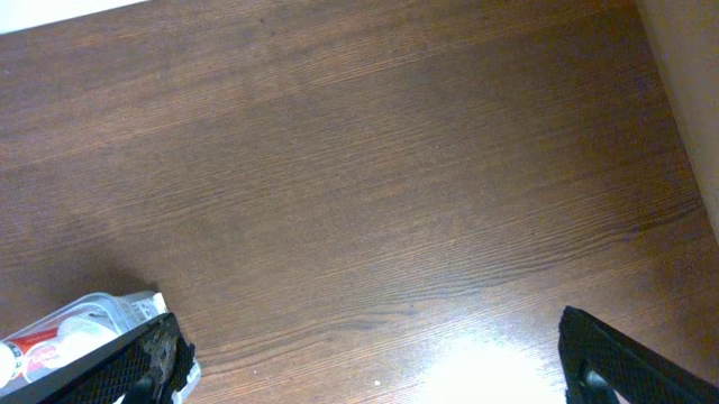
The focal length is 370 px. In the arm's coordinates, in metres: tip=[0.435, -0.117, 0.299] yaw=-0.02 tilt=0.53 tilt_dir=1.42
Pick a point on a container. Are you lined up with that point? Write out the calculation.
Container: at (103, 314)
Going straight down, the gripper lands at: (335, 260)
Offset right in the picture ~ -0.189 m
Offset up in the picture ~ -0.039 m
Picture right, in the arm's axes = (cos(yaw), sin(yaw)) = (cos(-0.02), sin(-0.02)) = (1.000, -0.020)
Picture up, in the arm's axes = (-sin(yaw), cos(yaw)) = (0.020, 1.000)
Move = offset right * picture right + offset up * picture up = -0.189 * (1.000, -0.020) + (-0.039) * (0.020, 1.000) = (-0.190, -0.035) m
Goal = tip + move = (0.435, -0.117) + (-0.190, -0.035) = (0.245, -0.152) m
Distance to move = sqrt((-0.190)**2 + (-0.035)**2) = 0.193 m
Lined up (within 0.02 m)? 0.193 >= 0.02, so no
